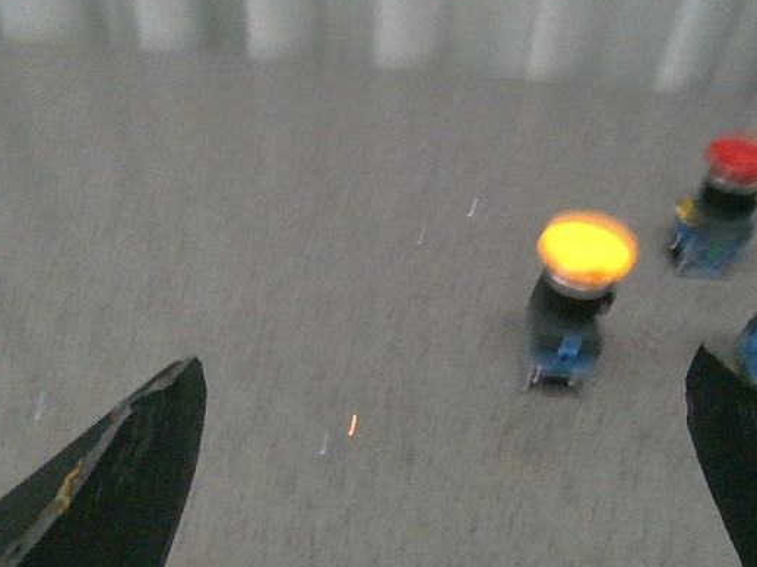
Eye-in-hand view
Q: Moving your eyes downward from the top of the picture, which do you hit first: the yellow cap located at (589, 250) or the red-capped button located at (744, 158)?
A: the red-capped button
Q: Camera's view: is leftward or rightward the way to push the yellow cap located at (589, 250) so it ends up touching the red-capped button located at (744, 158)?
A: rightward
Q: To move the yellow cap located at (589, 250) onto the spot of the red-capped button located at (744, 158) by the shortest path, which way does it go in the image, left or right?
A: right
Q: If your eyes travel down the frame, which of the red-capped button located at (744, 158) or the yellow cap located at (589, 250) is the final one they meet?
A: the yellow cap
